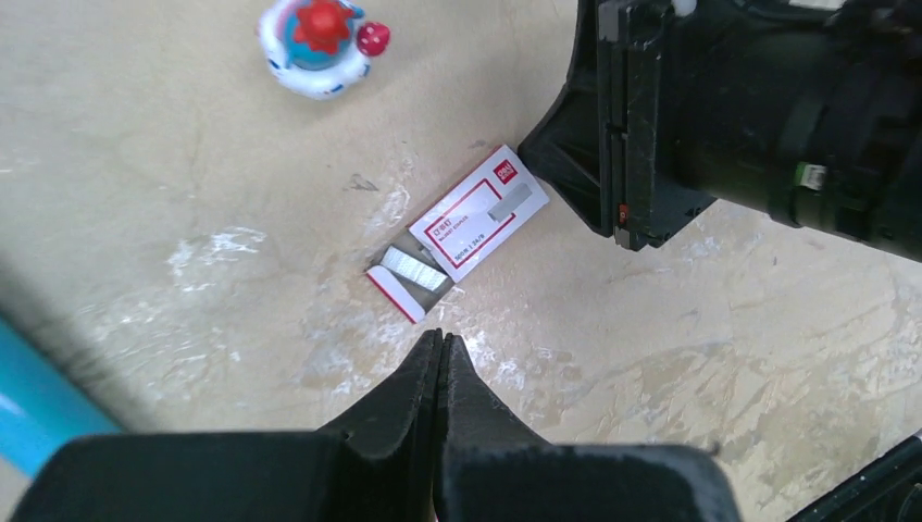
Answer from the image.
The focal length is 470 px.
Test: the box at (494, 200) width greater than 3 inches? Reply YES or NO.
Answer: NO
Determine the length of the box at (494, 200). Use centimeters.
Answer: around 10.0 centimeters
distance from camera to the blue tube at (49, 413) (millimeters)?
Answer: around 193 millimeters
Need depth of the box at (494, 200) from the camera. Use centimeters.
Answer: around 24.6 centimeters
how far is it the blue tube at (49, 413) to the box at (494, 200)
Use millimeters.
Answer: around 218 millimeters
